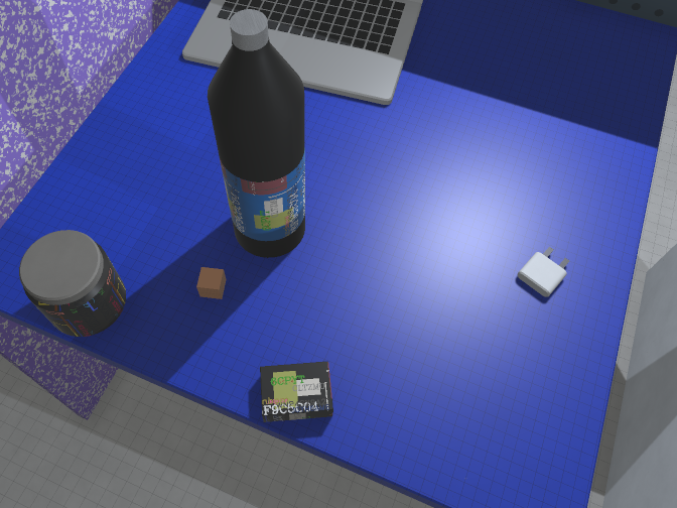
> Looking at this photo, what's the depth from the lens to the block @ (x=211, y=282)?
0.693 m
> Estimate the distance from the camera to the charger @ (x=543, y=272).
0.731 m
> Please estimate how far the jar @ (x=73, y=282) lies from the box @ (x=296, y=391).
0.250 m
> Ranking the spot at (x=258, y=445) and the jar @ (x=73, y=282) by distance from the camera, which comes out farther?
the spot at (x=258, y=445)
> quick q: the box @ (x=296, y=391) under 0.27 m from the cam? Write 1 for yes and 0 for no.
0
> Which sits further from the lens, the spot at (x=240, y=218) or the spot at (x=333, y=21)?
the spot at (x=333, y=21)
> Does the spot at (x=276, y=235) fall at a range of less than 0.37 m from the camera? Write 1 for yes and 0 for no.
0
